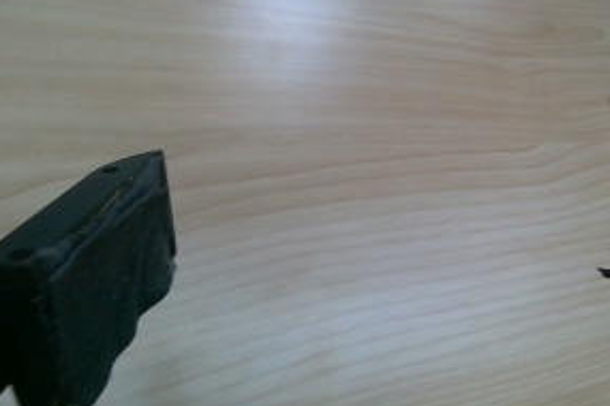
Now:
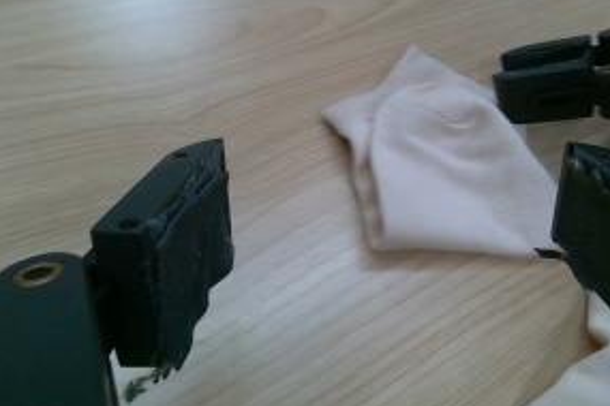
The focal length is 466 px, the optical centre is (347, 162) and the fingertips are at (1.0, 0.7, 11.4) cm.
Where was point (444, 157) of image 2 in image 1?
out of view
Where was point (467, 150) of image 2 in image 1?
out of view
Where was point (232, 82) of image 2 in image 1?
[547, 60]
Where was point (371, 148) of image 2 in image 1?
out of view
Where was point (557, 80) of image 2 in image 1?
out of view
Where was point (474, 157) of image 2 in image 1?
out of view
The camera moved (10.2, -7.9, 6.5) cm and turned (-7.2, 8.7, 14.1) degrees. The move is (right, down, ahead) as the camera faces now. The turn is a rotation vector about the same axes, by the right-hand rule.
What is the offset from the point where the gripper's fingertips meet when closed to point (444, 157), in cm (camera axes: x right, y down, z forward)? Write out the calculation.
Same point in image 1: out of view, so can't triangulate
Depth by eye ≈ 19.6 cm
Right of the camera = (x - centre x) · depth / focal length = (444 - 347) · 19.6 / 466 = 4.1 cm
Down from the camera = (y - centre y) · depth / focal length = (157 - 162) · 19.6 / 466 = -0.2 cm
Offset = (right, down, depth) - fingertips = (4.1, -0.2, 19.6) - (1.0, 0.7, 11.4) = (3.1, -0.9, 8.2) cm
Would closing now pinch that exact spot? no
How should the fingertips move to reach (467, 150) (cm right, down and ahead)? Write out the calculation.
Same point in image 1: out of view, so can't triangulate
Depth by eye ≈ 19.8 cm
Right of the camera = (x - centre x) · depth / focal length = (467 - 347) · 19.8 / 466 = 5.1 cm
Down from the camera = (y - centre y) · depth / focal length = (150 - 162) · 19.8 / 466 = -0.5 cm
Offset = (right, down, depth) - fingertips = (5.1, -0.5, 19.8) - (1.0, 0.7, 11.4) = (4.1, -1.2, 8.4) cm
Would closing now pinch that exact spot? no
